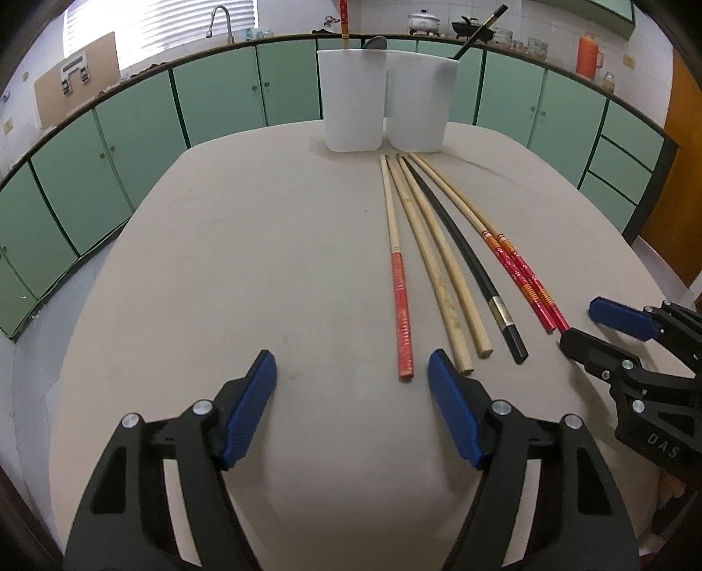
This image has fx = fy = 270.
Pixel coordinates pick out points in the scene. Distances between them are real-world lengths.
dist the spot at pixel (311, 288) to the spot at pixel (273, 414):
2.9 inches.
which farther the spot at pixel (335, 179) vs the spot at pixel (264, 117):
The spot at pixel (264, 117).
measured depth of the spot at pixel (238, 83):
41.6 inches.
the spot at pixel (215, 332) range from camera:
5.2 inches.
